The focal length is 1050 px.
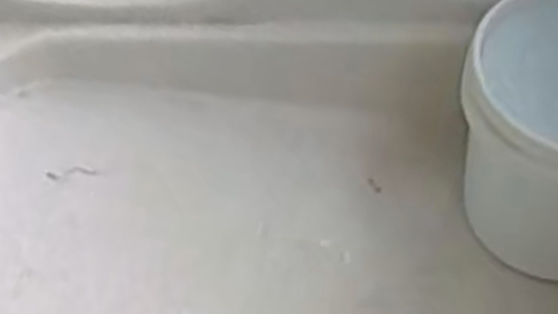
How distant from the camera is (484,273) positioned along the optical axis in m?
0.58

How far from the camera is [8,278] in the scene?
57.6cm

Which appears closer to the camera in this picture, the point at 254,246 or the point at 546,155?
the point at 546,155

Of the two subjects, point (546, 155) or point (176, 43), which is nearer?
point (546, 155)

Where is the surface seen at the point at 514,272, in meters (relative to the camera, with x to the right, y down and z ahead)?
(0.134, 0.065, 0.584)

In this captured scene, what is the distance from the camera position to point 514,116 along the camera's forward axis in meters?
0.51

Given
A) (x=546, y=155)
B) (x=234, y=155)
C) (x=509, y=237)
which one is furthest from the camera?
(x=234, y=155)

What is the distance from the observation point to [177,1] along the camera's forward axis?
0.64 meters

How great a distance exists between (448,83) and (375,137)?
55 millimetres

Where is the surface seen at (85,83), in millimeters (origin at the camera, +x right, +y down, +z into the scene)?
(-115, -44, 657)

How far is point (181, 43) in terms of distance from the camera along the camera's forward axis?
25.09 inches

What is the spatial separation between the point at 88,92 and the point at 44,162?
58mm

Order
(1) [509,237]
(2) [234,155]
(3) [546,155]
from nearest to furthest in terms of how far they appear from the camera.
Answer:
(3) [546,155], (1) [509,237], (2) [234,155]

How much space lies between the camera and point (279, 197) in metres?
0.62

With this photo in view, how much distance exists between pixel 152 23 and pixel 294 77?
90mm

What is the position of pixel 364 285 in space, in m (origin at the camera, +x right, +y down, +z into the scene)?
(0.047, 0.071, 0.576)

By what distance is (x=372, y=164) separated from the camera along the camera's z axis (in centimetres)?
63.2

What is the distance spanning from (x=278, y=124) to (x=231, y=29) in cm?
6.2

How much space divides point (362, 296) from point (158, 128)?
6.47 inches

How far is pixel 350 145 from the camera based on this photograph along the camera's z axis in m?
0.64

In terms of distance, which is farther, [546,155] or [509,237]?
[509,237]

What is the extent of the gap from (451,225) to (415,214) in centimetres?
2.2

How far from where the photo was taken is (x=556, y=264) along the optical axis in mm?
575
